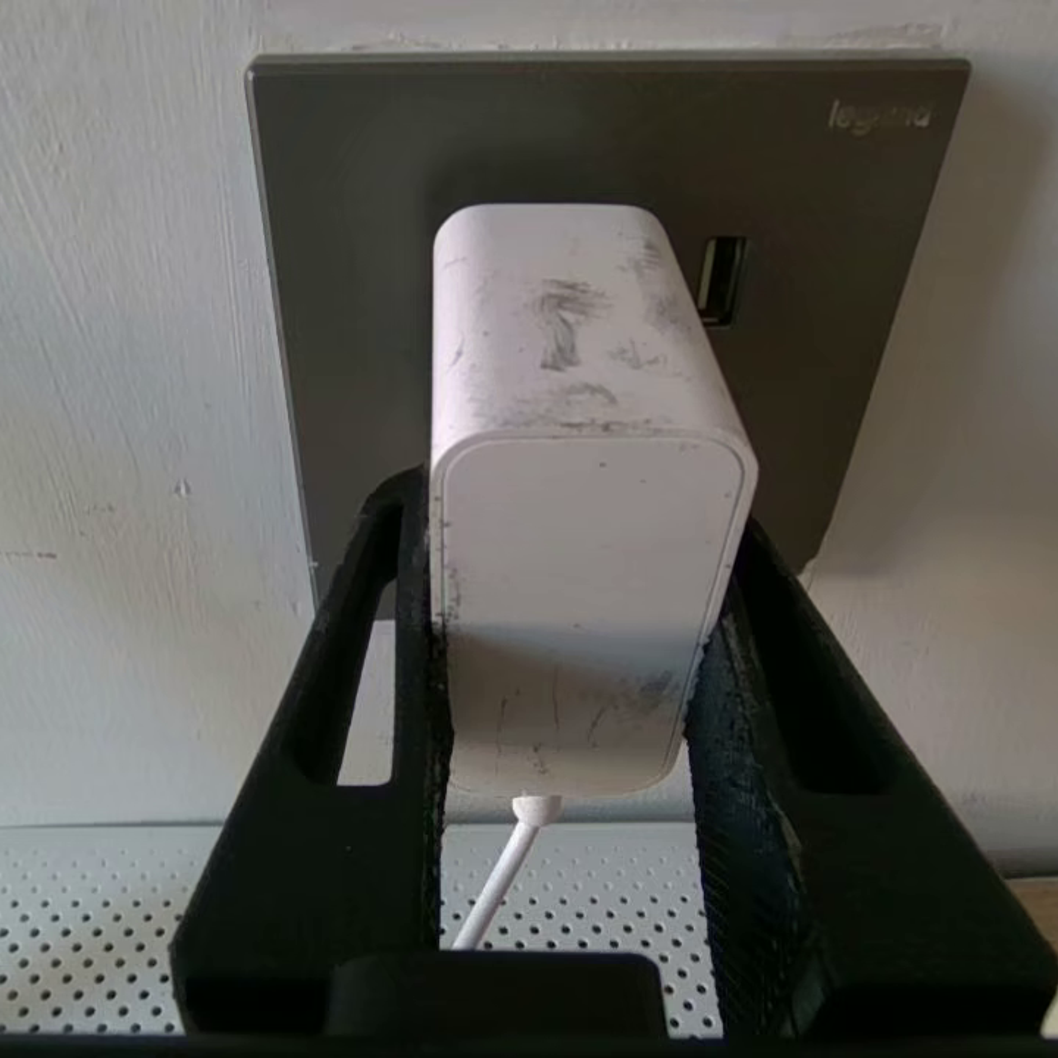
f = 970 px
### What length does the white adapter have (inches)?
~2.8 inches.

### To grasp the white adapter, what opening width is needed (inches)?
~1.2 inches.

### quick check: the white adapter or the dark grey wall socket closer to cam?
The white adapter.

